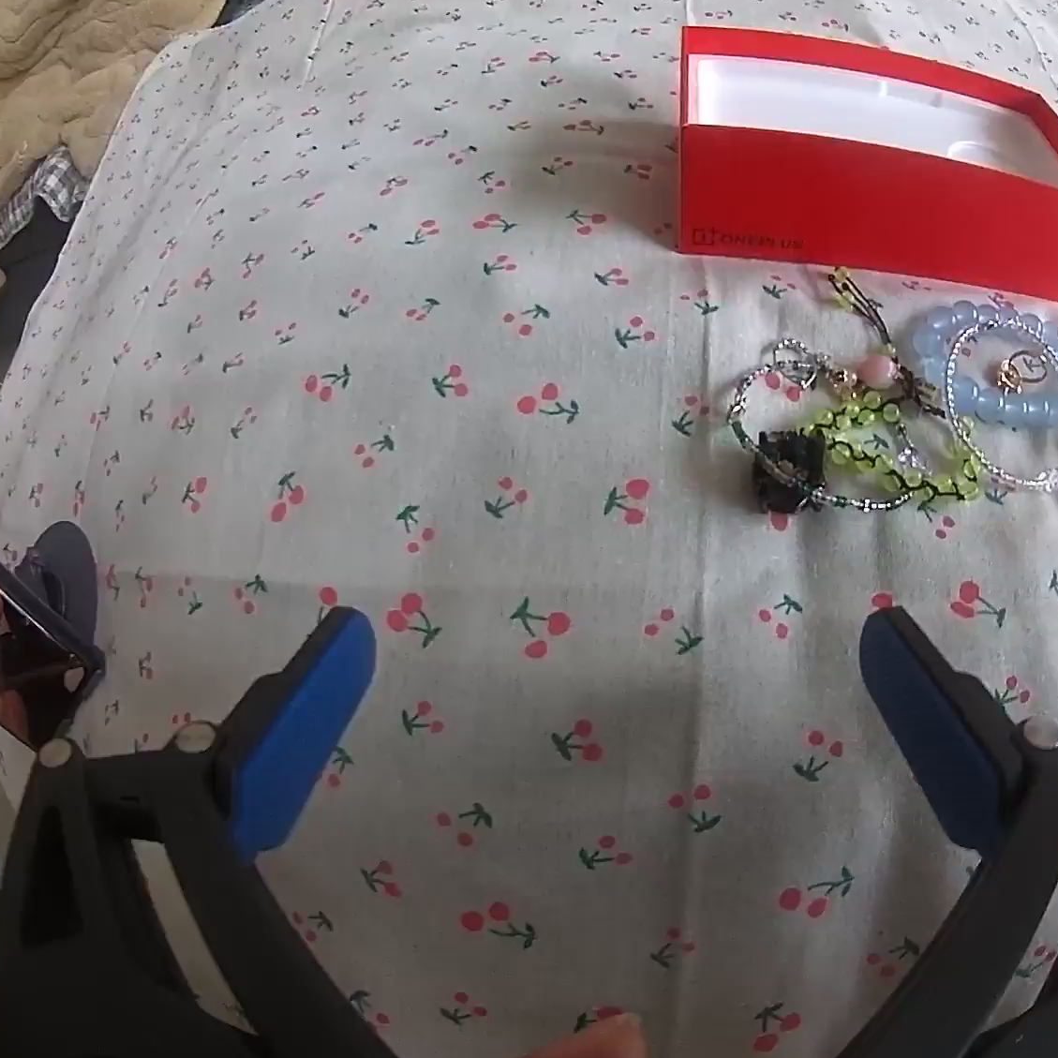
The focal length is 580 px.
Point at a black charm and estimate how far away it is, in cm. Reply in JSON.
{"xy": [790, 451], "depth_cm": 15.6}
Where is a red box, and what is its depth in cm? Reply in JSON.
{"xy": [816, 151], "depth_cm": 15.7}
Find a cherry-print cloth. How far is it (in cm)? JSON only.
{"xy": [368, 333], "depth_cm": 19.2}
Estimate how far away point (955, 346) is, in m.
0.171
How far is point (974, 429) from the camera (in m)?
0.164
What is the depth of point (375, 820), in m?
0.118
